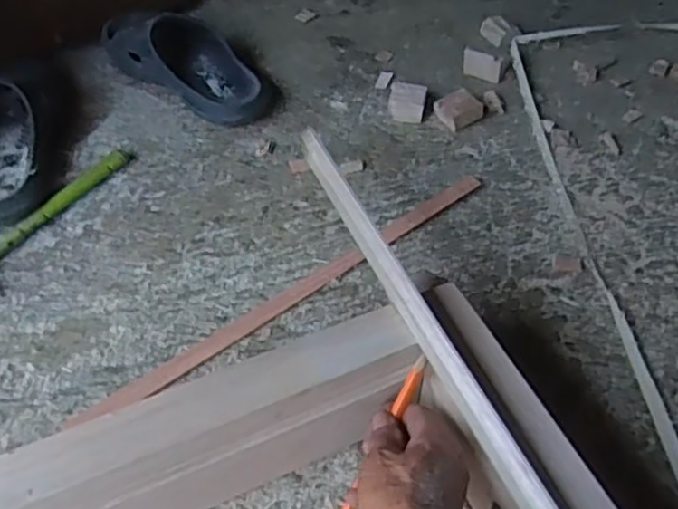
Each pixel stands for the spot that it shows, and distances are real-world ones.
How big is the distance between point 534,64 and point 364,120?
260mm

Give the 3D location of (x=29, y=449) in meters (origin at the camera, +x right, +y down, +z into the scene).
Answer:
(-0.208, 0.131, 0.467)

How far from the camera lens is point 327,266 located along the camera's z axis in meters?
0.710

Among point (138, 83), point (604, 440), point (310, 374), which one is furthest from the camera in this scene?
point (138, 83)

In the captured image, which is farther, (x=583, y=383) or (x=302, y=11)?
(x=302, y=11)

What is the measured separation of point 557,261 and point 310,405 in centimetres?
33.9

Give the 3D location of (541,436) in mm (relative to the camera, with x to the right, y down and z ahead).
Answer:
(136, 123, 454)

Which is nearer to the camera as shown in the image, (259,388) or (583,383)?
(259,388)

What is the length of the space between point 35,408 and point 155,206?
26.3cm

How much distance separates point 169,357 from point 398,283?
24.7cm

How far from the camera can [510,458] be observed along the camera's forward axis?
43.4 centimetres

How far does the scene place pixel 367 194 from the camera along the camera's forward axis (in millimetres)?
780

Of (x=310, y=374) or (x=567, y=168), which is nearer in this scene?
(x=310, y=374)

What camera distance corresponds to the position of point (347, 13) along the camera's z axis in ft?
3.409

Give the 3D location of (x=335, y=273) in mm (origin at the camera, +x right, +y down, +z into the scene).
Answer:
(-4, 19, 703)

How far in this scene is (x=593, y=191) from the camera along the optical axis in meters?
0.776

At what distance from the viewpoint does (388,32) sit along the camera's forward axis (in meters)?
1.005

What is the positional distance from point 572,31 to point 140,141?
0.624 meters

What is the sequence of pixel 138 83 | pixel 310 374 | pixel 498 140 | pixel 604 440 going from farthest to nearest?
1. pixel 138 83
2. pixel 498 140
3. pixel 604 440
4. pixel 310 374

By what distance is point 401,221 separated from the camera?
0.746 metres

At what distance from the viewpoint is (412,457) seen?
43.8cm

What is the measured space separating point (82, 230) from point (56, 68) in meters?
0.295

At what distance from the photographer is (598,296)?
26.54 inches
